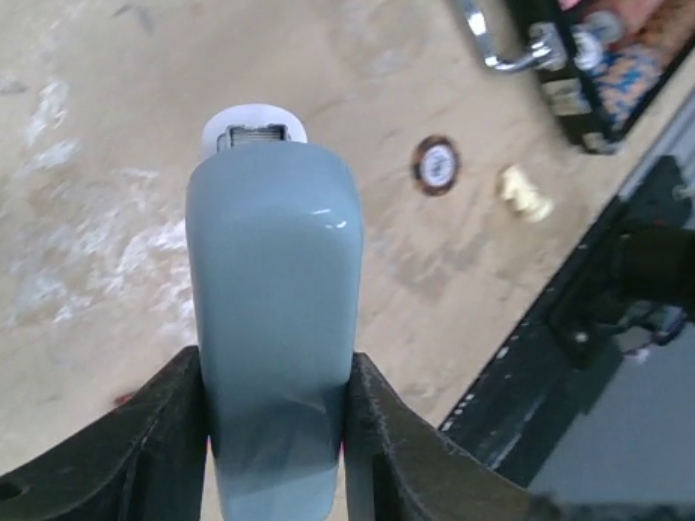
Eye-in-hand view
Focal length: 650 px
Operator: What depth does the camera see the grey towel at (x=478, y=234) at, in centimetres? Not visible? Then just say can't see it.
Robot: can't see it
Operator: Depth reading at the surface at (x=457, y=95), in centimetres?
Robot: Somewhere near 43.3 cm.
Operator: Can the camera see the blue-grey stapler right now?
Robot: Yes.
Operator: Work out how far the surface at (x=285, y=47) is from the camera's viewpoint. [centimetres]
Robot: 35.4 cm, roughly.
